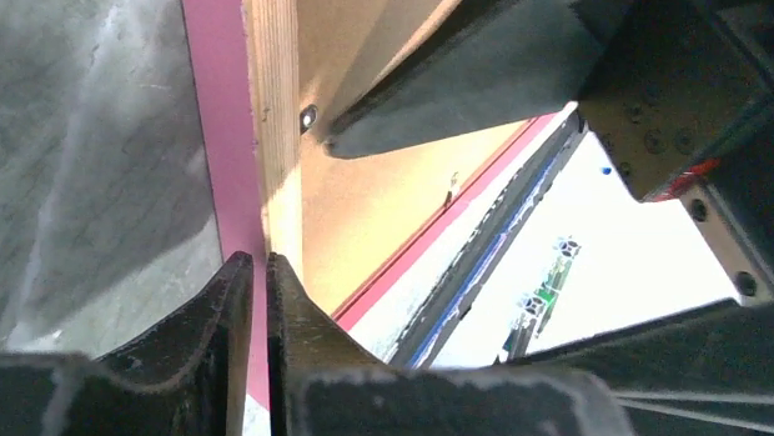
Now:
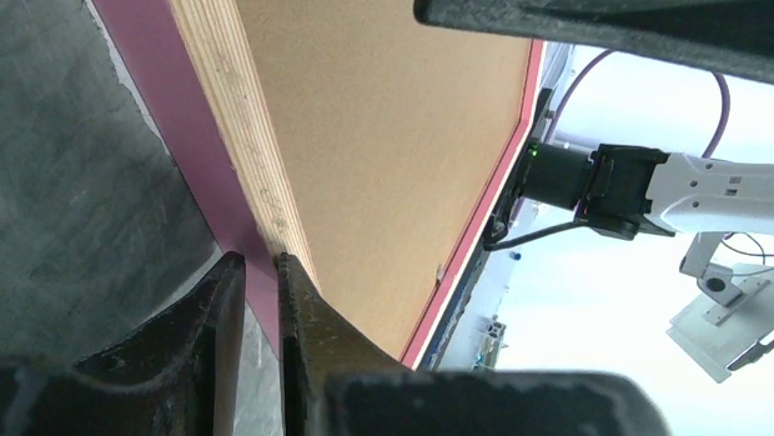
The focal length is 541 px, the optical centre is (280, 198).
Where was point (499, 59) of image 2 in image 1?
out of view
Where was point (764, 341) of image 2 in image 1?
out of view
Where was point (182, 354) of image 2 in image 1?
on the gripper
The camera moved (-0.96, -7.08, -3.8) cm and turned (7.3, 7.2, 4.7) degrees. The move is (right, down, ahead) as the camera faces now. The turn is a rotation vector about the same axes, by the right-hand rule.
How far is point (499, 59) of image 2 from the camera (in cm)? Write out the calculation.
Match in image 1: out of view, so can't triangulate
Estimated depth: about 34.8 cm
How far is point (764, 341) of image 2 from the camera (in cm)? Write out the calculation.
Match in image 1: out of view, so can't triangulate
Estimated depth: about 69.1 cm
